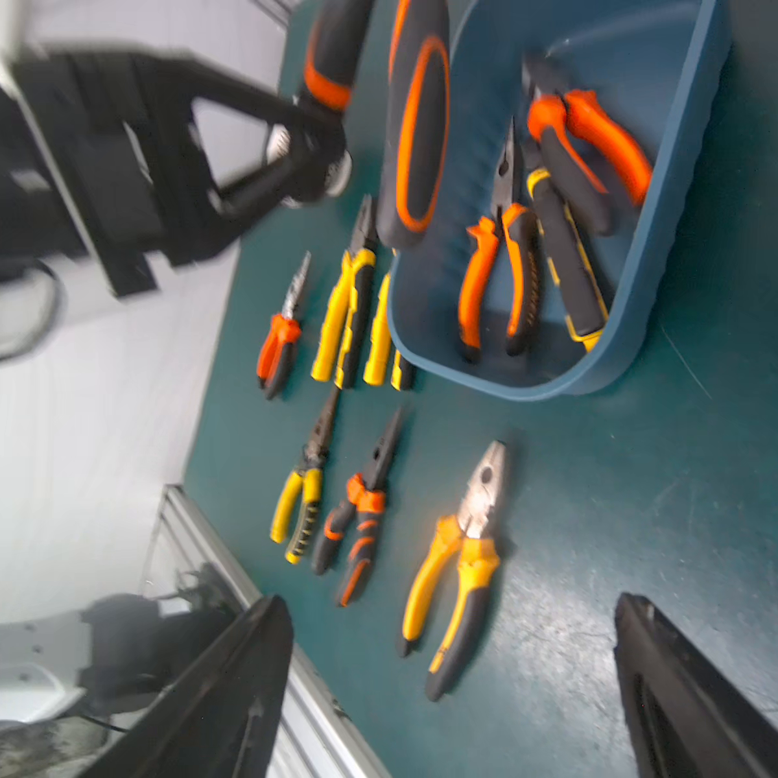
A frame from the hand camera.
* **end effector tip to the yellow pliers at (x=463, y=533) distance:** 19.5 centimeters.
